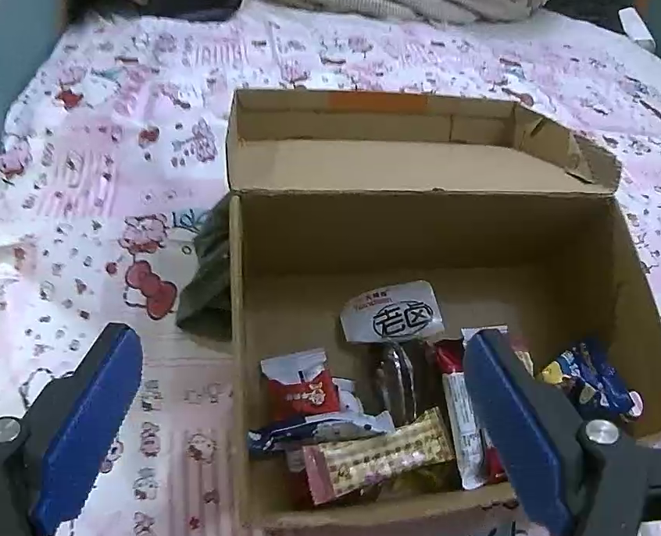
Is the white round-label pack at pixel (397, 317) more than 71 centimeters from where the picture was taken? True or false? False
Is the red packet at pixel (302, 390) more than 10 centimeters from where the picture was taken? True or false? True
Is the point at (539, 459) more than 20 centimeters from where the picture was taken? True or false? False
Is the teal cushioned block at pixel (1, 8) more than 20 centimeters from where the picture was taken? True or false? True
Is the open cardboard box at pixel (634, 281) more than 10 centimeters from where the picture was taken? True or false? True
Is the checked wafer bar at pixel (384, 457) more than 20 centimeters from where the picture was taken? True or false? True
